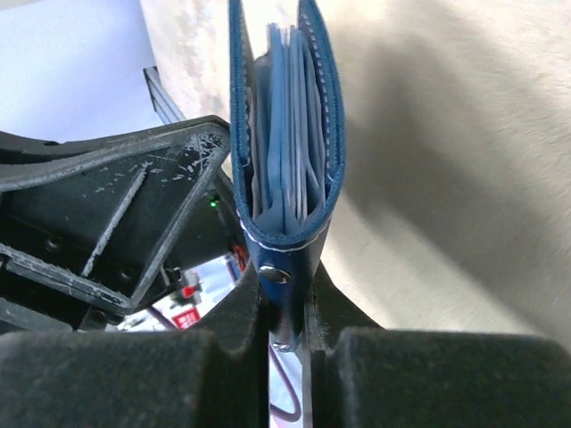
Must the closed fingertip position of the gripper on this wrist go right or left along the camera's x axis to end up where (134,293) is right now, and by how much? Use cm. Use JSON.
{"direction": "left", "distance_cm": 6.3}

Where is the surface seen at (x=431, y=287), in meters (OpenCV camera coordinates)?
(0.058, 0.029, 0.152)

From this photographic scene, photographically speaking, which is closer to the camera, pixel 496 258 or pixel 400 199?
pixel 496 258

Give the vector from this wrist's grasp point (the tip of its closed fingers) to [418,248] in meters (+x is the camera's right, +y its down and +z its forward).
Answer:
(0.051, -0.004, 0.001)

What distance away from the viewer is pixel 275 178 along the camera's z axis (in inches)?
3.24

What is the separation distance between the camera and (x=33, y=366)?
3.3 centimetres

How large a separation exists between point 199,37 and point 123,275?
0.685ft

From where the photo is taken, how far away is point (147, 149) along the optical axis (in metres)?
0.149

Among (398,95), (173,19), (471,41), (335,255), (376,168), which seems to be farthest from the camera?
(173,19)

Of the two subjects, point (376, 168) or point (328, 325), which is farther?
point (376, 168)

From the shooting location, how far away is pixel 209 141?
15.1cm

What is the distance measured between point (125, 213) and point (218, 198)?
0.738ft

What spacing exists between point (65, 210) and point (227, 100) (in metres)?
0.170

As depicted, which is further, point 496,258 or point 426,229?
point 426,229

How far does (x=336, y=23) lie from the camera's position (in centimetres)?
14.5

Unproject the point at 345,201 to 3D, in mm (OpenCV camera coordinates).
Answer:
(29, -6, 189)

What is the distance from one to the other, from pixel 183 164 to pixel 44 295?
0.075 metres

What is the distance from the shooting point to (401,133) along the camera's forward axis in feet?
0.443

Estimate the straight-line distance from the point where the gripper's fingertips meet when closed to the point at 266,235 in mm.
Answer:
73

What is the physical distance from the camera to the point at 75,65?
1.681 ft

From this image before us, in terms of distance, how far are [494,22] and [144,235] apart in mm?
139

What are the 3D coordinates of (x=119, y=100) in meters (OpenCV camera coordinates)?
(-0.244, -0.167, 0.571)

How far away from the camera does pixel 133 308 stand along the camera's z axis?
159mm

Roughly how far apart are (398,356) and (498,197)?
0.093 m

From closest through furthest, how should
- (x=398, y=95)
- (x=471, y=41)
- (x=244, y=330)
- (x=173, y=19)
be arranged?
(x=244, y=330) → (x=471, y=41) → (x=398, y=95) → (x=173, y=19)

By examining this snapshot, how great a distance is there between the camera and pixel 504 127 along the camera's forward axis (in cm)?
10.0

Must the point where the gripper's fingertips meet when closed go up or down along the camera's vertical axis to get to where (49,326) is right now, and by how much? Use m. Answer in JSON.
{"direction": "down", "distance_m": 0.026}
